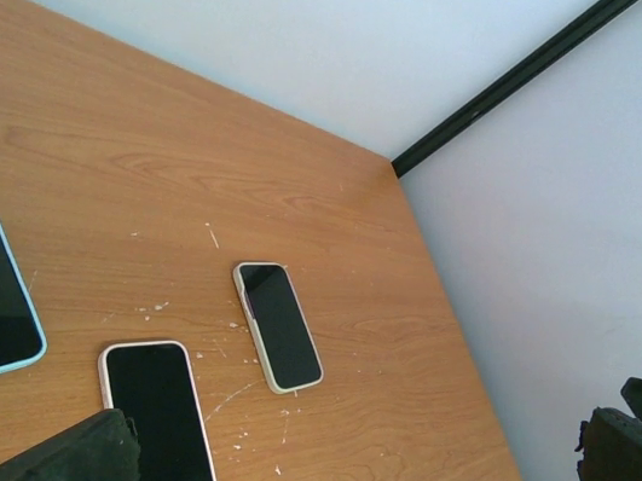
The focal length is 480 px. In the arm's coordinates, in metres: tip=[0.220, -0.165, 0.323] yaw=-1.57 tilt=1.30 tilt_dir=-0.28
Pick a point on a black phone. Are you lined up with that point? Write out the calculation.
Black phone: at (7, 341)
Spot straight below the gripper: below the image
Gap right in the image ≈ -0.047 m
Gap up in the image ≈ 0.146 m
Image right, in the arm's axes = (cos(yaw), sin(yaw)) = (cos(-1.57), sin(-1.57)) = (0.001, -1.000)
Image up, in the arm's axes = (-sin(yaw), cos(yaw)) = (1.000, 0.001)
Move = gap right · image right + gap up · image up = -0.047 · (0.001, -1.000) + 0.146 · (1.000, 0.001) = (0.146, 0.047) m
New position = tip + move = (0.220, -0.165) + (0.146, 0.047) = (0.366, -0.118) m
Length of the move = √(0.146² + 0.047²) = 0.153 m
Lined up (within 0.02 m)? 0.153 ≥ 0.02, so no
